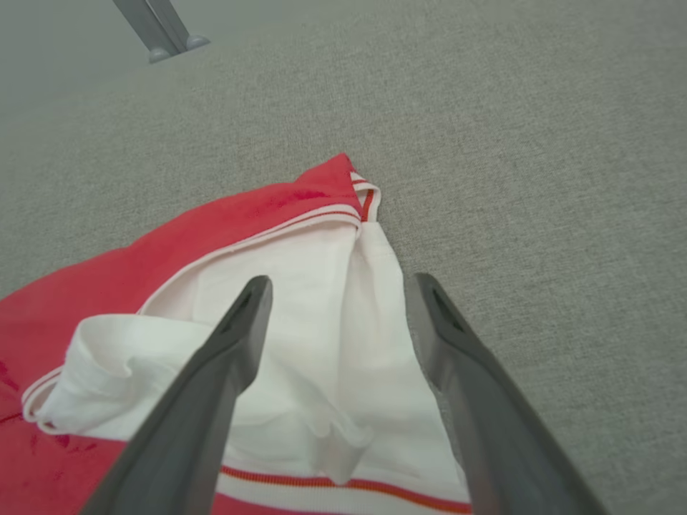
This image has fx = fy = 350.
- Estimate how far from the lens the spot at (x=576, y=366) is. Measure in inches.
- About 5.6 inches
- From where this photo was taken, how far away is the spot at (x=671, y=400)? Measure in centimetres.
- About 13.3 centimetres
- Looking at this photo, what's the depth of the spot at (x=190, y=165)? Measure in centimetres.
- About 22.0 centimetres
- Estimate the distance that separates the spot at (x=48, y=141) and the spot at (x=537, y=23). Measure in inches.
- About 14.4 inches
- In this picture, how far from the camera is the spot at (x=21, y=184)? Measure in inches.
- About 9.8 inches
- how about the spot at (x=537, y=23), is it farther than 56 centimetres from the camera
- No
